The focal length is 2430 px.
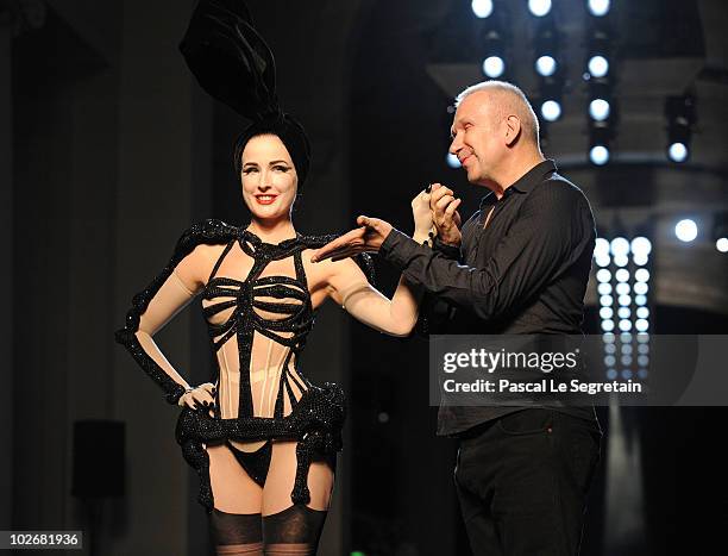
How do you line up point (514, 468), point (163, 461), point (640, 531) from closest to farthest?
1. point (514, 468)
2. point (163, 461)
3. point (640, 531)

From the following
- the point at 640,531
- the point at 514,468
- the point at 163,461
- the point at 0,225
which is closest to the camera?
the point at 514,468

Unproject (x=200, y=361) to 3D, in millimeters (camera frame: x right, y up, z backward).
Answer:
(-767, -391, -11414)

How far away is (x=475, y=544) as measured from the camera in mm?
5680

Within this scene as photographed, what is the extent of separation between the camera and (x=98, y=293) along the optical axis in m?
11.8

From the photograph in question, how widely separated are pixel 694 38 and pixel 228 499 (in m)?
8.01

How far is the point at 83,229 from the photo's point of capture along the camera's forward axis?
11.9 metres

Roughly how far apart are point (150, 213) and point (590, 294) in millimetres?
3690

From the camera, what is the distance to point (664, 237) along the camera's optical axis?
45.3 ft

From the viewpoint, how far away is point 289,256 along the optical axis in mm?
6277

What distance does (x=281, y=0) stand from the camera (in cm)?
1381

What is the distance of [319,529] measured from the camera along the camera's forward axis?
19.9 ft

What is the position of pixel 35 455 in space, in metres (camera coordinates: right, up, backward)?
(-1.61, -0.87, -11.93)

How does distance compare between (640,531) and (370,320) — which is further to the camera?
(640,531)

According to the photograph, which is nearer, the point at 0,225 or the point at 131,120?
the point at 0,225

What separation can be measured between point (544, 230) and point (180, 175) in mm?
6035

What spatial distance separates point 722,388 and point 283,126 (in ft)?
24.3

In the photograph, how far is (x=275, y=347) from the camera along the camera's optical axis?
616 cm

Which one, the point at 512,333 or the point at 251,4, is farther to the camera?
the point at 251,4

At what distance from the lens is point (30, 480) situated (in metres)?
11.9

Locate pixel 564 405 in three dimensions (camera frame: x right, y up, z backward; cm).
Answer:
(45, -29, -546)

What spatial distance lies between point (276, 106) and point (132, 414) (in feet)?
16.9

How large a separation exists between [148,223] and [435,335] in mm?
5644
